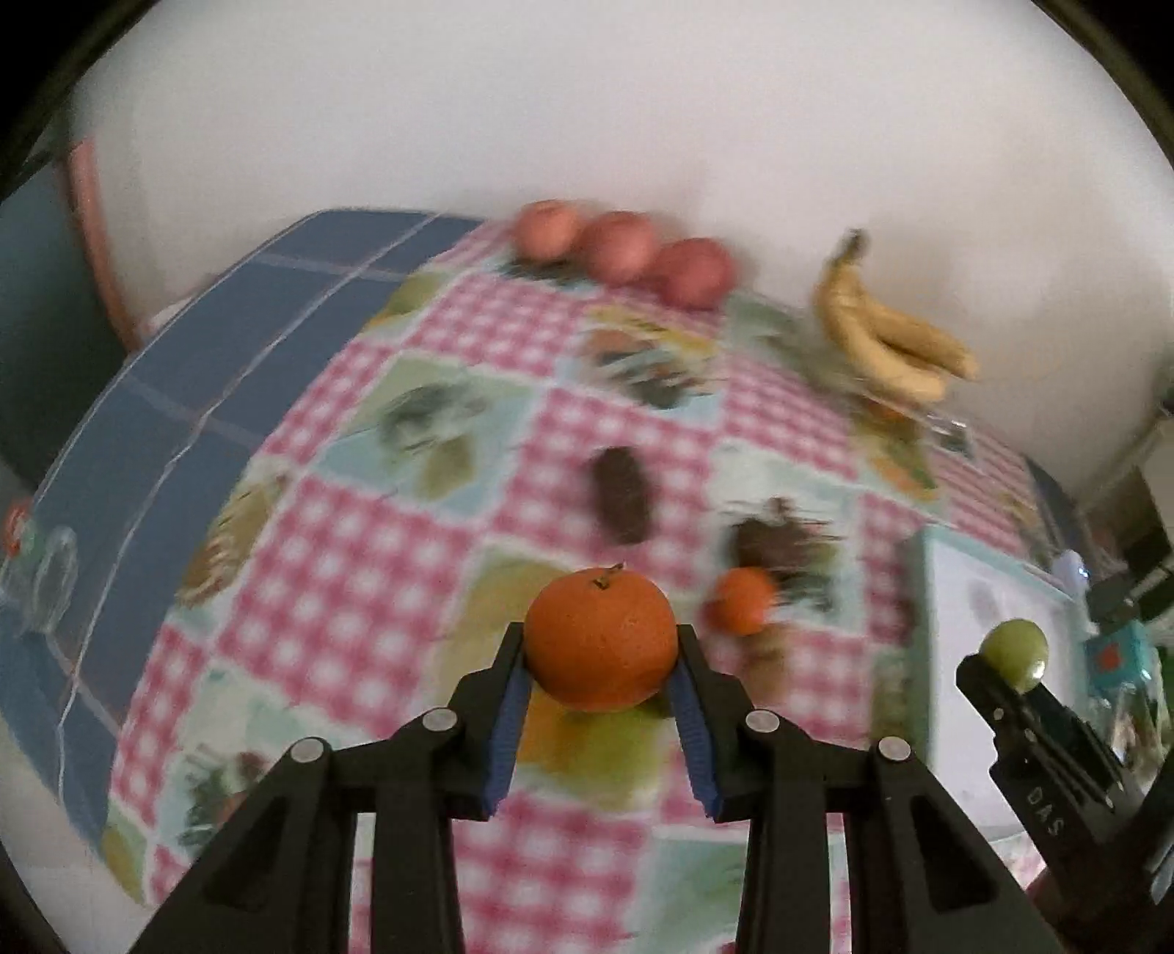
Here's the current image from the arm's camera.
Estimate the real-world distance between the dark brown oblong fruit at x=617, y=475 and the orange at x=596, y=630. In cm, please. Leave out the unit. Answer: 15.2
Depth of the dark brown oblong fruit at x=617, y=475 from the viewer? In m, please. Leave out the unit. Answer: 0.239
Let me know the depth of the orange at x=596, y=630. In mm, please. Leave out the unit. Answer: 94
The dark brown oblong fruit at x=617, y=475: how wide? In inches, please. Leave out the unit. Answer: 1.2
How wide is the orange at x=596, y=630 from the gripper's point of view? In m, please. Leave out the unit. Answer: 0.035
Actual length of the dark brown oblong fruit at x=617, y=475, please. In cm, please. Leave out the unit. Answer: 5.3
